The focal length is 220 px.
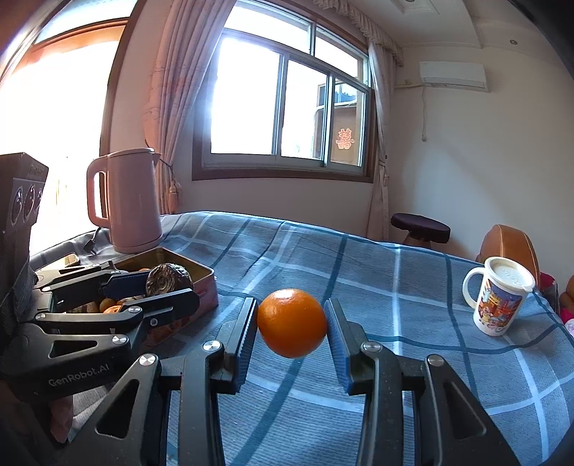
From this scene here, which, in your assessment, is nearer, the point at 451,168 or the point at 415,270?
the point at 415,270

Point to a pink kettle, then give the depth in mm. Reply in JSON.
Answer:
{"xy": [129, 200], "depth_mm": 379}

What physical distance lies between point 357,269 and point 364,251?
4.2cm

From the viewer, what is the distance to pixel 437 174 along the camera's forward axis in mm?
1850

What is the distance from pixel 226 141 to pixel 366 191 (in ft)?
5.008

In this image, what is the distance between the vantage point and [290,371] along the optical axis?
188 mm

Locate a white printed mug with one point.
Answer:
(500,295)

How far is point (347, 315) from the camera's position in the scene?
274 millimetres

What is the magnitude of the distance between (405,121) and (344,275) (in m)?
2.503

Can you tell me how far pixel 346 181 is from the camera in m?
1.942

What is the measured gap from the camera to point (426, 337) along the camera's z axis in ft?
0.745

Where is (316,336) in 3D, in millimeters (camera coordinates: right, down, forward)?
(13, 43, 100)

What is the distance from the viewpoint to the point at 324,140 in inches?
68.07

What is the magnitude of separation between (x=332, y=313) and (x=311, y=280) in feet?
0.773

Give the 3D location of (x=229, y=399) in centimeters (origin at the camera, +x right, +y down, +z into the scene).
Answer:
(-5.1, 12.9, 14.9)

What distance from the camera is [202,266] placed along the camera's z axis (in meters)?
0.280

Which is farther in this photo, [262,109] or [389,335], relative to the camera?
[262,109]

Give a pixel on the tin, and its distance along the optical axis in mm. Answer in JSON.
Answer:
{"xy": [200, 282], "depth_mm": 245}

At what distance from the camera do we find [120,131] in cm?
75.4

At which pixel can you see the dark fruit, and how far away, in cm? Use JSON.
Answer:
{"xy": [168, 278], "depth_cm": 13.5}

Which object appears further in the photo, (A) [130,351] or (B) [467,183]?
(B) [467,183]
